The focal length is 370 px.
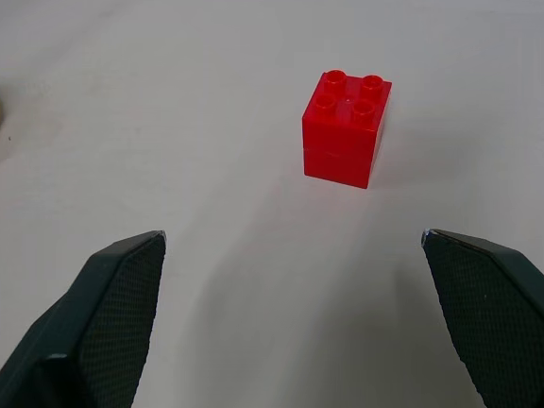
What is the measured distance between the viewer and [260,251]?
0.499 feet

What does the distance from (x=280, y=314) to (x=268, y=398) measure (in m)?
0.028

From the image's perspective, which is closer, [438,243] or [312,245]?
[438,243]

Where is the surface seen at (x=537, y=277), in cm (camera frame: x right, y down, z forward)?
(4.9, 1.4, 7.0)

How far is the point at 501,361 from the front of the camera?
2.81 inches

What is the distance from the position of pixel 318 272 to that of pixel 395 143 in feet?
0.252

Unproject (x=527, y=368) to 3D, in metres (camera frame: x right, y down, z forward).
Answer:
(0.044, 0.028, 0.065)

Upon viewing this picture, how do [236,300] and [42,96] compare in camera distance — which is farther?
[42,96]

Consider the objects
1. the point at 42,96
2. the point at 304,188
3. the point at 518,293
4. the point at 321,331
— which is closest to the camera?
the point at 518,293

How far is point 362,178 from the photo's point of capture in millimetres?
162

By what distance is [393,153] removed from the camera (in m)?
0.176

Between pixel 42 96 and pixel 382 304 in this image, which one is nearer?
pixel 382 304

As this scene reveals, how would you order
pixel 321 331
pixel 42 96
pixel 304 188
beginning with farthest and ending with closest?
1. pixel 42 96
2. pixel 304 188
3. pixel 321 331

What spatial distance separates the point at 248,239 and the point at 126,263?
0.086 m

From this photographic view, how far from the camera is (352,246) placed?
5.94 inches

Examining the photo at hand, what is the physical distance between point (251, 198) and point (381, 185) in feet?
0.189

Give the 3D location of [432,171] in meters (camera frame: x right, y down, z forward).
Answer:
(0.071, -0.015, 0.168)

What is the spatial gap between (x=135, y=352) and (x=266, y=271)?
0.075m

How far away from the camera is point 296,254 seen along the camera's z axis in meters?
0.151

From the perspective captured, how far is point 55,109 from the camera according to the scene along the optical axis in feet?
0.725

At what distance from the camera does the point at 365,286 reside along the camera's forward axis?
13.8 cm

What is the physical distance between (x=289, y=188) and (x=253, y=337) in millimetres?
68

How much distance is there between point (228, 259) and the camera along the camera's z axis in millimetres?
151
